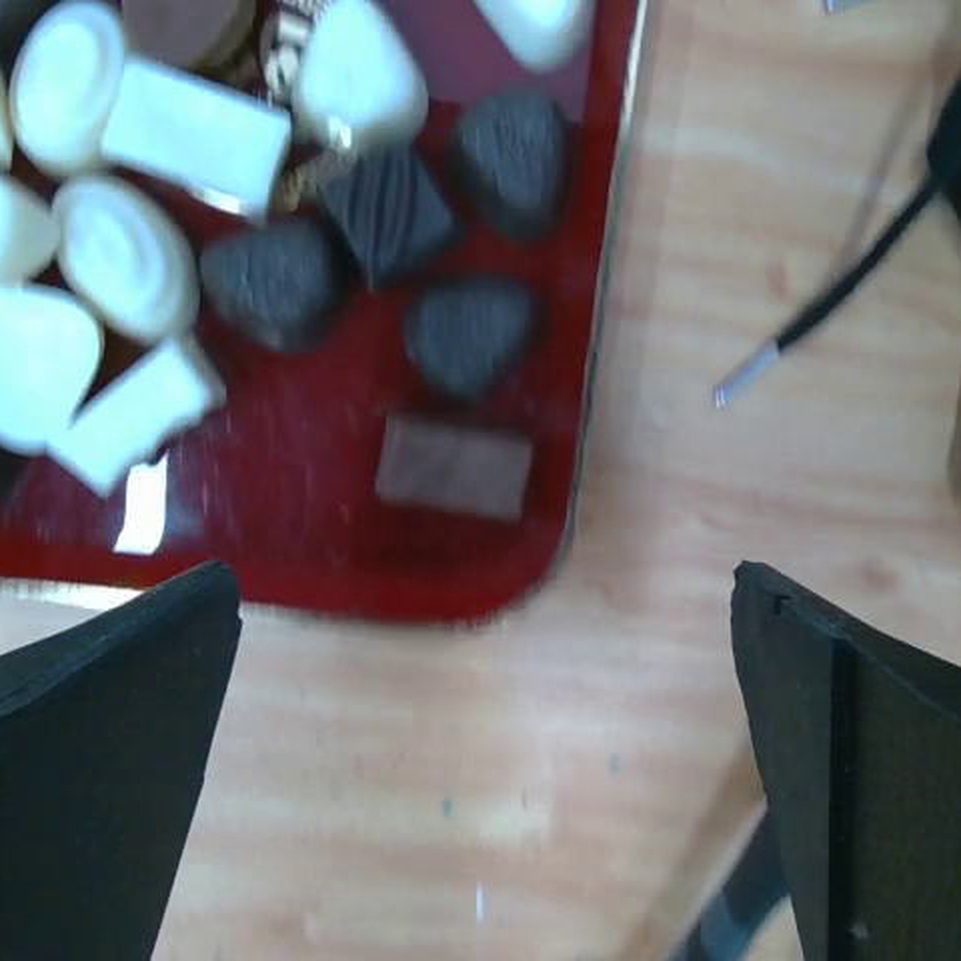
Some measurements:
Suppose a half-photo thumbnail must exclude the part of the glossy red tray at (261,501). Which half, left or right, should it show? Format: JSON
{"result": "right"}
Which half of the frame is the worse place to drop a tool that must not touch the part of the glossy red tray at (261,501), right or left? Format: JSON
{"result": "left"}
